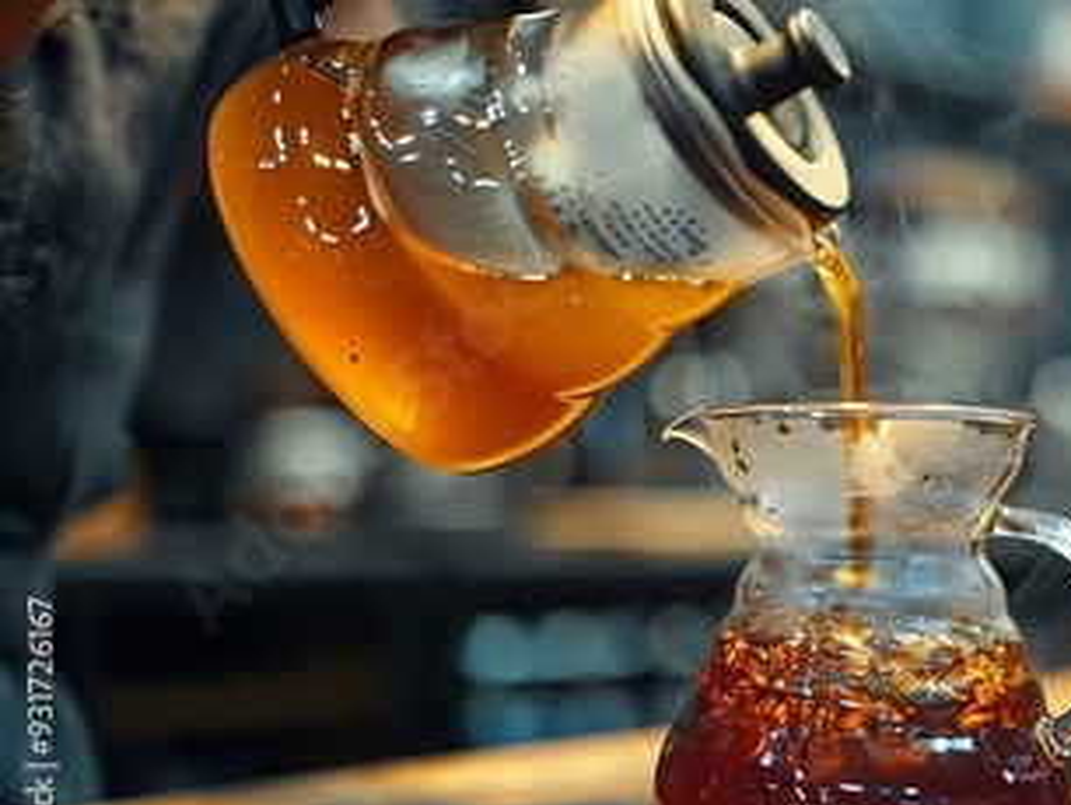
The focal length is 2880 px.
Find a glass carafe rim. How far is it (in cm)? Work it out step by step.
Location: (876, 411)
Opposite edges: (691, 414), (1037, 418)
Span in the image = √((1037 − 691)² + (418 − 414)²) = 346 px
Physical span ≈ 8.7 cm
Depth = focal length × physical span / span in the image = 2880 × 8.7 / 346 = 72.4 cm
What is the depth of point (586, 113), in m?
0.699
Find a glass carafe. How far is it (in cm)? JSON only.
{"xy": [880, 677], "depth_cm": 72.4}
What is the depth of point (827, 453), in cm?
72.9
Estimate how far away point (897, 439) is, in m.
0.725
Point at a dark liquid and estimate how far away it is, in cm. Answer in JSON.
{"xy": [862, 785], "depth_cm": 71.1}
